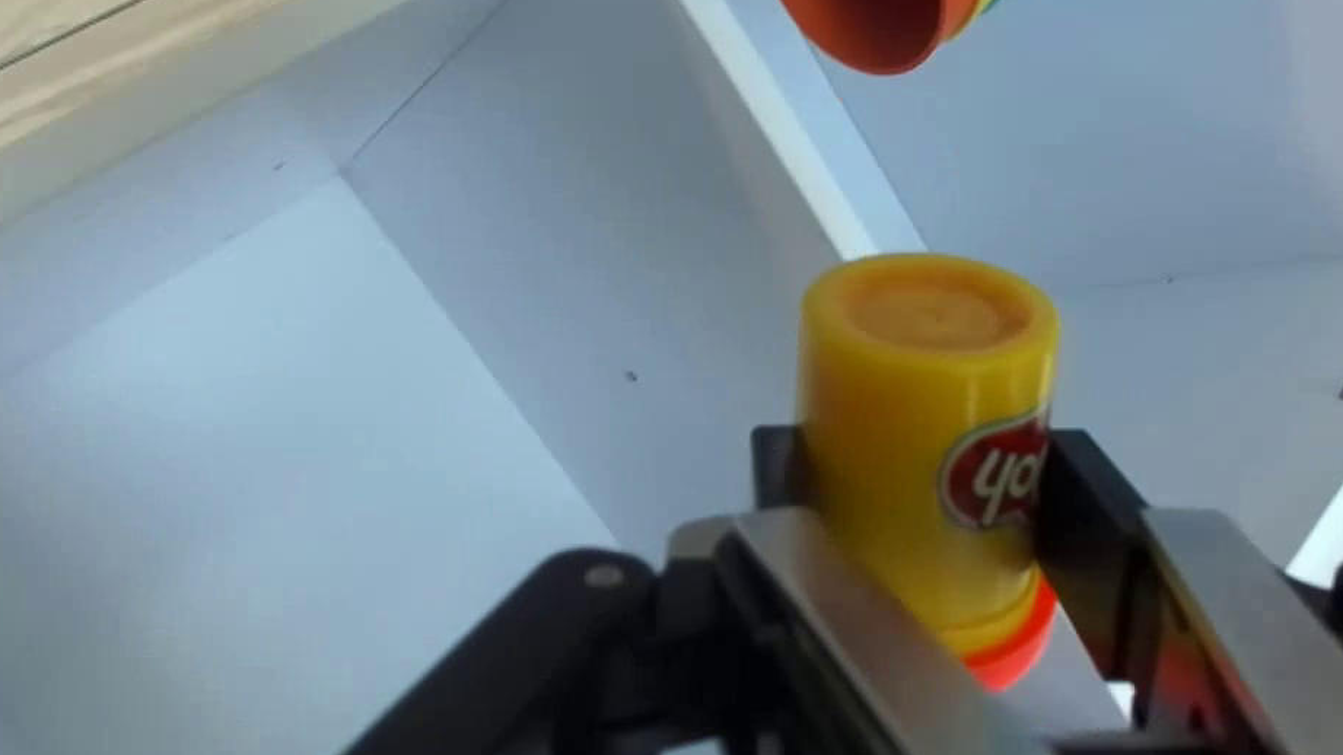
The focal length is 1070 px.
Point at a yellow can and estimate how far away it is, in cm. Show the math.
Position in the image: (931, 325)
Endpoints: (810, 468), (1039, 472)
Size in the image = √((1039 − 810)² + (472 − 468)²) = 229 px
True size ≈ 3.2 cm
Depth = focal length × true size / size in the image = 1070 × 3.2 / 229 = 15.0 cm
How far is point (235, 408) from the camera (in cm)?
41.4
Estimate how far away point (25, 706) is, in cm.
37.1
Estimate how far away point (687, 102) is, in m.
0.23
